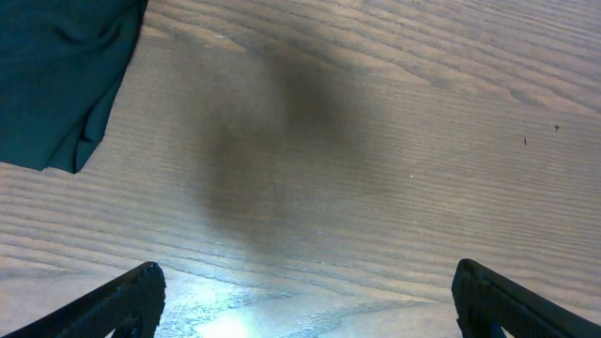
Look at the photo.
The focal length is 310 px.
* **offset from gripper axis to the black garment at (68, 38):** left 6.1 in, up 2.5 in
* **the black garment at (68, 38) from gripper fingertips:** 8.8 in
